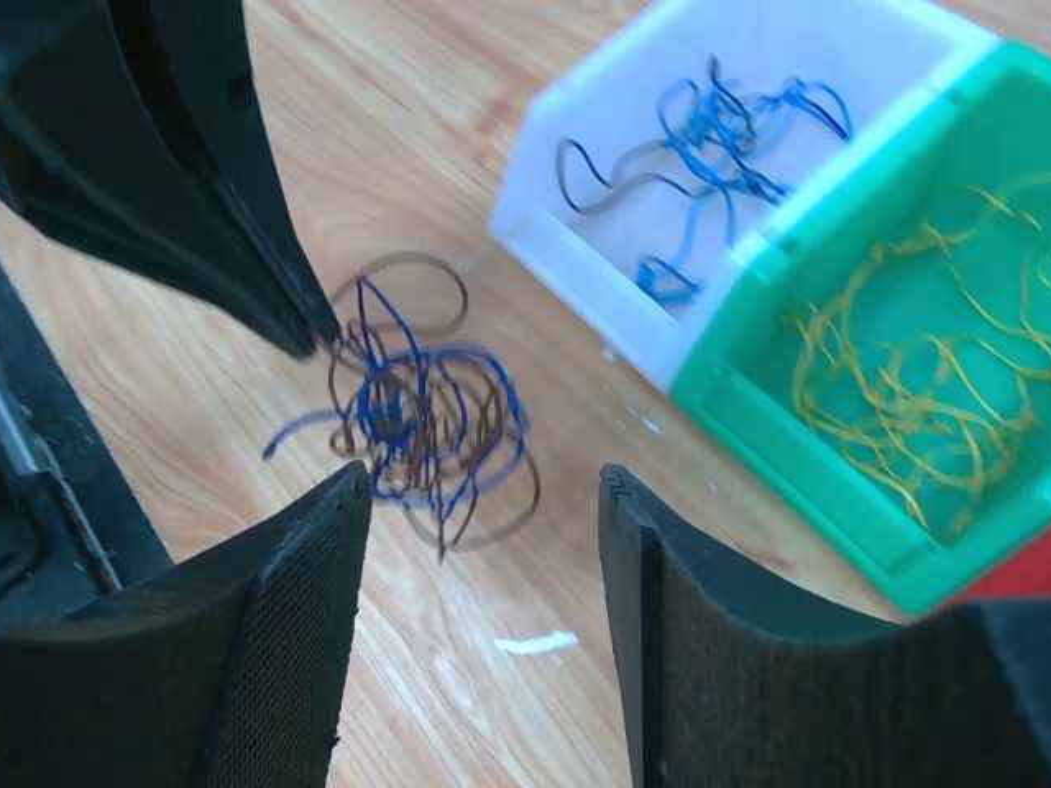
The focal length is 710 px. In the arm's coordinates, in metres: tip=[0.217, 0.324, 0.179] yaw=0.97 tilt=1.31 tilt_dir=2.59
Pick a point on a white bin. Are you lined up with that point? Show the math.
White bin: pixel (885, 50)
Going straight down, the gripper lands at: (574, 600)
Error right in the image ≈ 0.149 m
Error up in the image ≈ 0.212 m
Image right, in the arm's axes = (cos(yaw), sin(yaw)) = (cos(0.97), sin(0.97)) = (0.565, 0.825)
Image up, in the arm's axes = (-sin(yaw), cos(yaw)) = (-0.825, 0.565)
Move = error right · image right + error up · image up = 0.149 · (0.565, 0.825) + 0.212 · (-0.825, 0.565) = (-0.091, 0.243) m
Target = tip + move = (0.217, 0.324) + (-0.091, 0.243) = (0.126, 0.567) m
Length of the move = √((-0.091)² + 0.243²) = 0.259 m
Lined up (within 0.02 m)? 0.259 ≥ 0.02, so no
